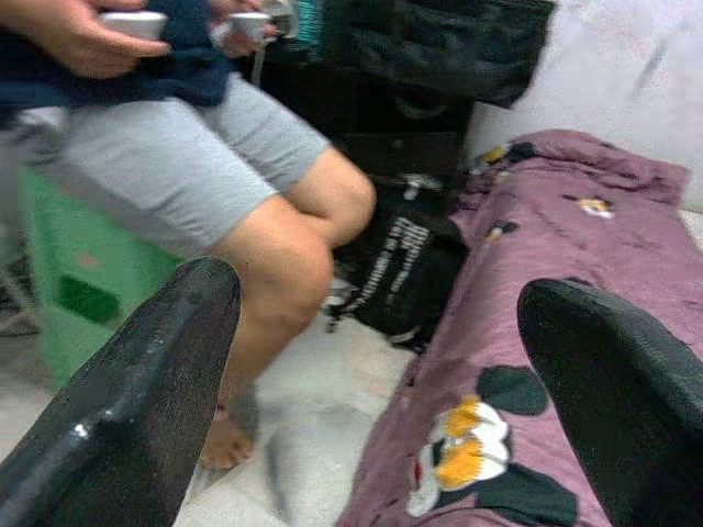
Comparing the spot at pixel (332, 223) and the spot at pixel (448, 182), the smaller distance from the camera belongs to the spot at pixel (332, 223).
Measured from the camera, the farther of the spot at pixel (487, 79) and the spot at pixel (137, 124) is the spot at pixel (487, 79).
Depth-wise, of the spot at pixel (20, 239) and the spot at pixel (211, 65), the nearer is the spot at pixel (211, 65).
